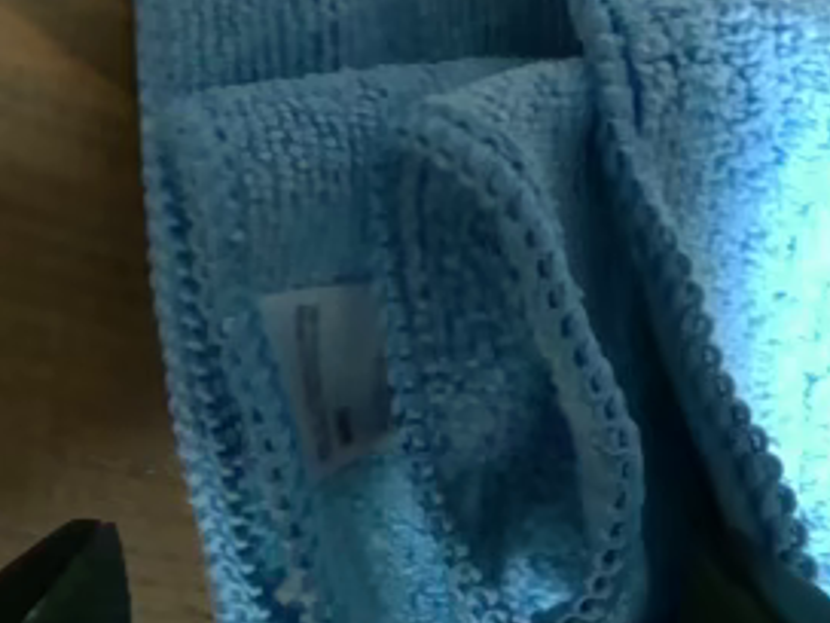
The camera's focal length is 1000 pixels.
[request] how long is the small white tag seen at <318, 383>
Answer in metres.
[reply] 0.018 metres.
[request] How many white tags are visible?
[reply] There is one white tag.
[request] Would you mind estimating how wide the small white tag seen at <318, 383> is (metres)?
[reply] 0.010 metres.
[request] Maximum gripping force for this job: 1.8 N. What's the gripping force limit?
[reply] The gripping force limit is 1.8 N.
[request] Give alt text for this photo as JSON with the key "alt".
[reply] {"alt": "Close-up of blue fabric with stitched edges and a small pale label, on a brown surface"}
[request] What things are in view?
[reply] Blue cloth, pale label, brown surface, dark gripper tips
